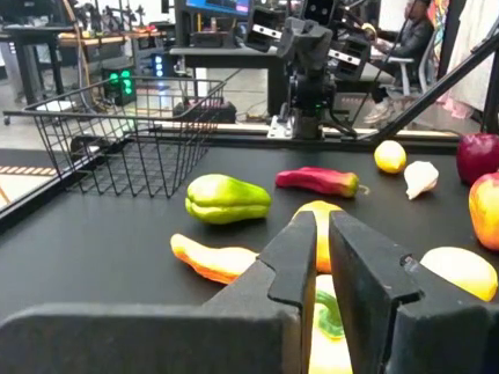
- Check whether the red chili sits less than 18 cm away from the jaw tips. Answer in JSON.
- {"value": false}
- How deep is the yellow lemon at (453, 263) relative to the fingertips, in the gripper's pointing direction? (Unit: centimetres) Answer in JSON.
- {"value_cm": 18.0}
- Work out whether, in its camera frame, the gripper shifts up or down to point straight at the yellow lemon at (453, 263). Answer in JSON.
- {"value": "down"}
- Lateral shift needed to align the end effector with the yellow lemon at (453, 263)? (Unit: centimetres) Answer in JSON. Count left as positive.
- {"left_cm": -13.2}
